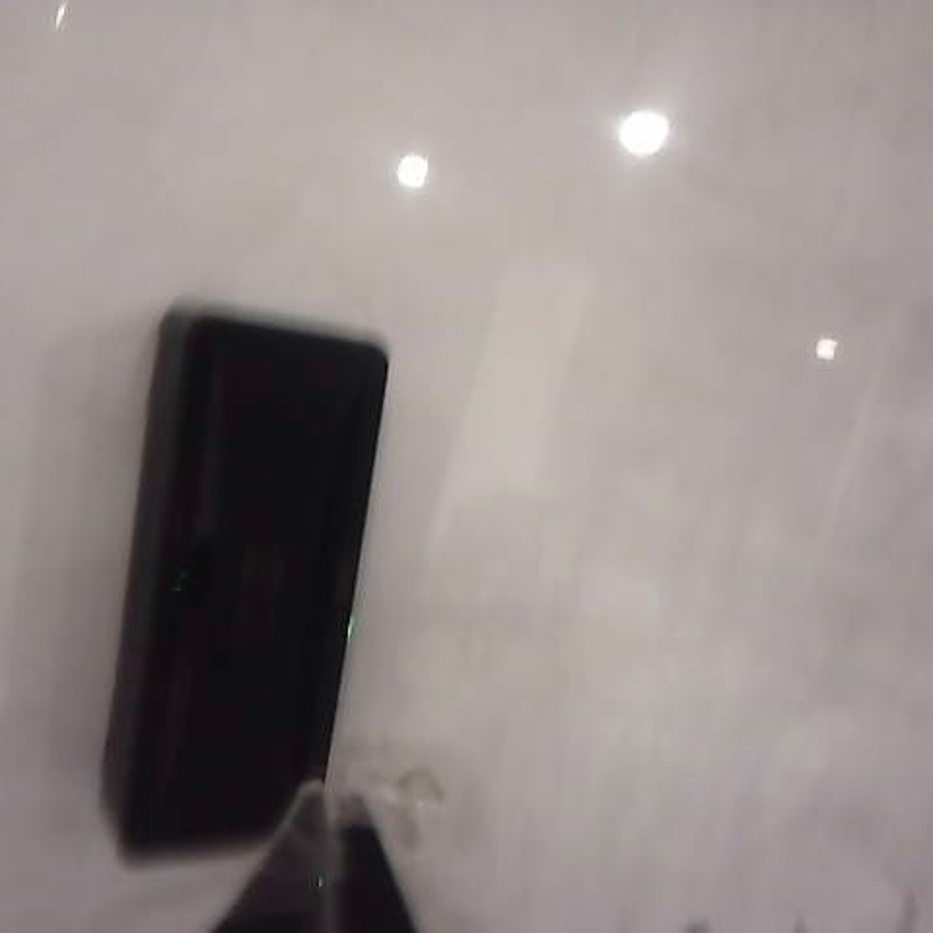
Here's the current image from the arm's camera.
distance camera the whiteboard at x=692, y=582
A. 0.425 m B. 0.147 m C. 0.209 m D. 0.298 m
D

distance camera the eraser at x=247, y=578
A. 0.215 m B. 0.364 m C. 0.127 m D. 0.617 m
A

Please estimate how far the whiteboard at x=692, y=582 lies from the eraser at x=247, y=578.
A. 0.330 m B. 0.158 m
B

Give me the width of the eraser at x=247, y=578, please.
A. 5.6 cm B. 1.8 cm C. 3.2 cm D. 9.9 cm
A

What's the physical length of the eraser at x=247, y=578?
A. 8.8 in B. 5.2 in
B

